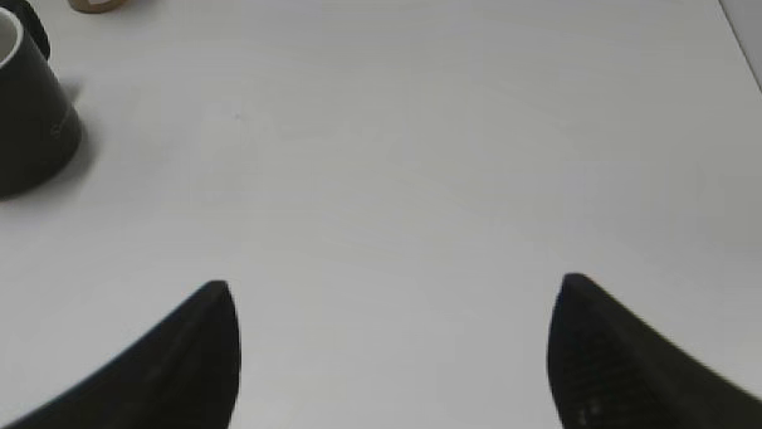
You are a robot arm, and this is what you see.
the black mug left or right of hand: Left
end effector to the black mug axial: 26.7 cm
